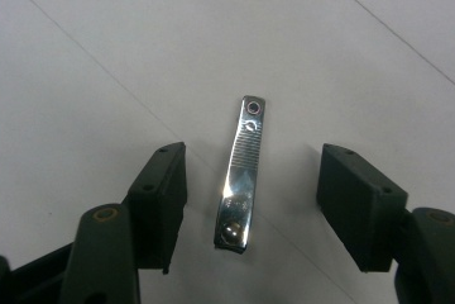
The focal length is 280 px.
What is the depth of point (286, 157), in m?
0.109
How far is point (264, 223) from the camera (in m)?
0.108
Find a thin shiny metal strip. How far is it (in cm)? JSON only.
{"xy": [235, 212], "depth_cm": 9.6}
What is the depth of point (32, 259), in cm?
10.7
